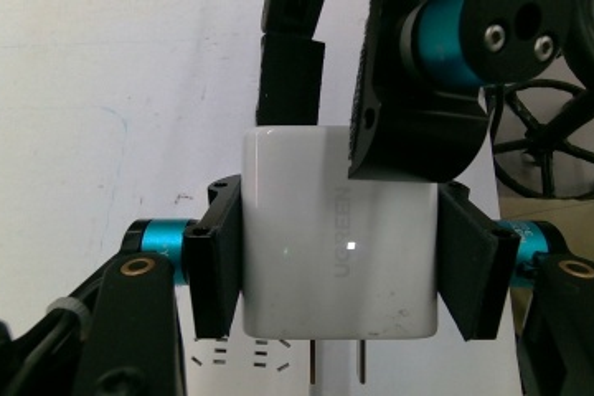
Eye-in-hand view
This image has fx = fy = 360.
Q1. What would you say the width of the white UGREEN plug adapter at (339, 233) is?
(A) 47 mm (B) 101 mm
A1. A

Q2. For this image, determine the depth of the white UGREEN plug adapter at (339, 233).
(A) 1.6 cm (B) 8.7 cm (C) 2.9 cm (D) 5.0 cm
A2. B

